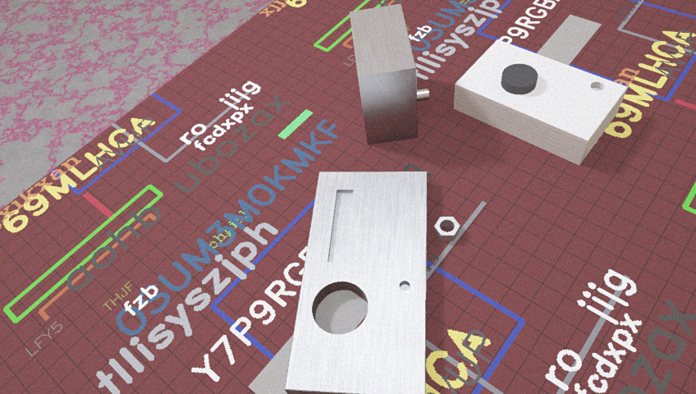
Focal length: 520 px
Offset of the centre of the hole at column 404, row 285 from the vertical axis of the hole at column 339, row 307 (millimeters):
46
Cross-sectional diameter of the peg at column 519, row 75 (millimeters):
28
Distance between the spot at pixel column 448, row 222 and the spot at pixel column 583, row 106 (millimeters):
142
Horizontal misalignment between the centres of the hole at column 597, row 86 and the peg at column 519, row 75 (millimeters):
61
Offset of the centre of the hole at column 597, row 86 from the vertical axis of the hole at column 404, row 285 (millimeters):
228
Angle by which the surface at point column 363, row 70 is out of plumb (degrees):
90
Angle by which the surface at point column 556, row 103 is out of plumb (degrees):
90
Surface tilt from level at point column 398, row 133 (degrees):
90
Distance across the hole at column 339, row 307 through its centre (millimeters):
38
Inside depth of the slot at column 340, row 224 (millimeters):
4
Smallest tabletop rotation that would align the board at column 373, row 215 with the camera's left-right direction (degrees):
85
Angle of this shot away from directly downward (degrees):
37
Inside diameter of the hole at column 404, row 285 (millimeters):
7
